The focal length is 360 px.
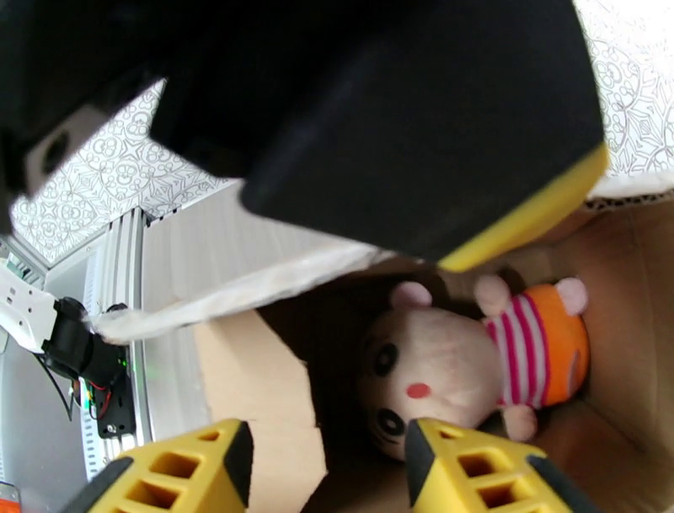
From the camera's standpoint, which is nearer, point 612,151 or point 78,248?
point 612,151

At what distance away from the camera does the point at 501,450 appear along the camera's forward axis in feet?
0.212

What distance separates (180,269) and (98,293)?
18.1cm

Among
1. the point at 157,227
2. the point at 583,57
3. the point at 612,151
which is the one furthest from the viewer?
the point at 157,227

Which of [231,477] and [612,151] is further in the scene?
[612,151]

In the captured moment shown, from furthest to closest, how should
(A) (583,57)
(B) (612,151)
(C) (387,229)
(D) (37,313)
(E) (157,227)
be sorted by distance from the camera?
(E) (157,227), (B) (612,151), (D) (37,313), (C) (387,229), (A) (583,57)

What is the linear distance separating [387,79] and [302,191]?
0.79 inches

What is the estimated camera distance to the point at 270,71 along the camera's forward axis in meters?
0.039

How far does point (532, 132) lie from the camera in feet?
0.118

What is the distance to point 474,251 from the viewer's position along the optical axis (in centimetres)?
5.4

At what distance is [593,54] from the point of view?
1.025 ft

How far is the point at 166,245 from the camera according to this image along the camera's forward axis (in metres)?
0.499

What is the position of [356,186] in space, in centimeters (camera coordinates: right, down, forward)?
(0.3, -1.0, 4.7)

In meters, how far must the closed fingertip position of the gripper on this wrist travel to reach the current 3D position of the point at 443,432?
0.029

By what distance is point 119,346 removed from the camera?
39.5cm

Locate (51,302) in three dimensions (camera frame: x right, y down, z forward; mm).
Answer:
(-301, 46, 280)

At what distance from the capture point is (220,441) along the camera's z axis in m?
0.073

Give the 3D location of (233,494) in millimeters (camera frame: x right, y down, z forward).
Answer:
(-24, 57, 68)

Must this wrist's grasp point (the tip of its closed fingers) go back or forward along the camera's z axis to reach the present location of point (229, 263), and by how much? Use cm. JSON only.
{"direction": "forward", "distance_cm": 35.5}

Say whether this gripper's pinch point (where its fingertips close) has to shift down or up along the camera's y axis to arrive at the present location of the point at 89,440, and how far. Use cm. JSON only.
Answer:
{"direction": "down", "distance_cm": 20.0}

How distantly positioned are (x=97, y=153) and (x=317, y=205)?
23.85 inches

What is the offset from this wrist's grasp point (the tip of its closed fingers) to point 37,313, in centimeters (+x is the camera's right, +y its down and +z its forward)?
(-31.2, 0.8, 17.2)

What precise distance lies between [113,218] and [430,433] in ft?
2.243

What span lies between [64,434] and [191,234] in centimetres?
39.0

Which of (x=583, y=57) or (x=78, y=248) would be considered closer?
(x=583, y=57)

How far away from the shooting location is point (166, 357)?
390 mm

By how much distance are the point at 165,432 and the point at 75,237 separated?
46.9 centimetres
